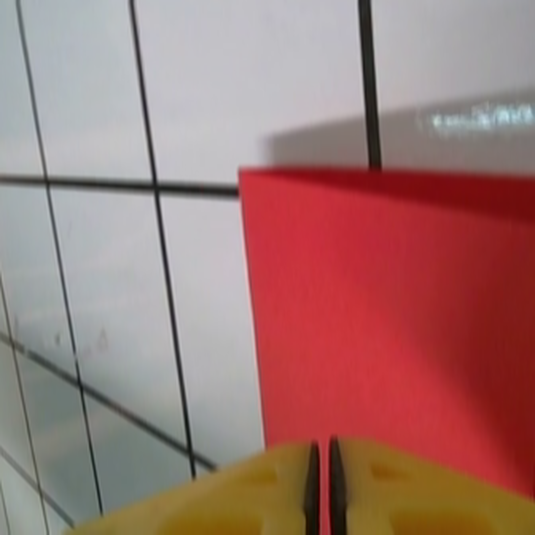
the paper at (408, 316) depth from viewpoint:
11.9 centimetres
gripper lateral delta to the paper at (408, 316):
right 1.6 centimetres
